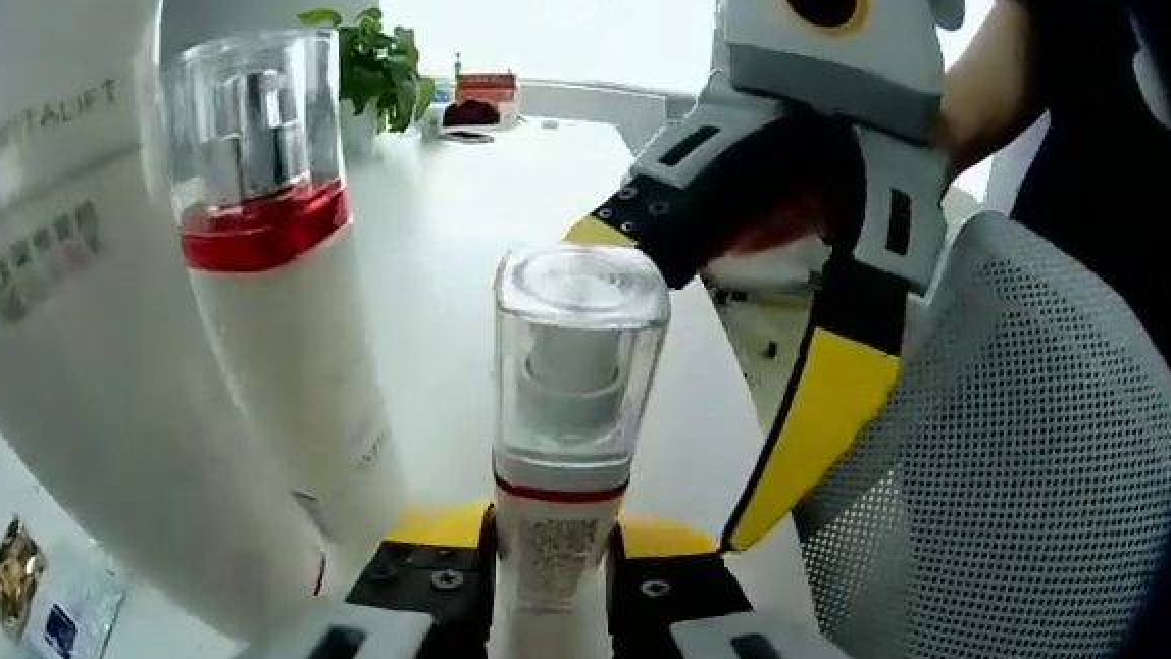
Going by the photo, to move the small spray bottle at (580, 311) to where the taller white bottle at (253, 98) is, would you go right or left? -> left
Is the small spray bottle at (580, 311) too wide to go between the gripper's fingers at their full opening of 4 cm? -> no
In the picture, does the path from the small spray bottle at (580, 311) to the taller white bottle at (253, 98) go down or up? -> up
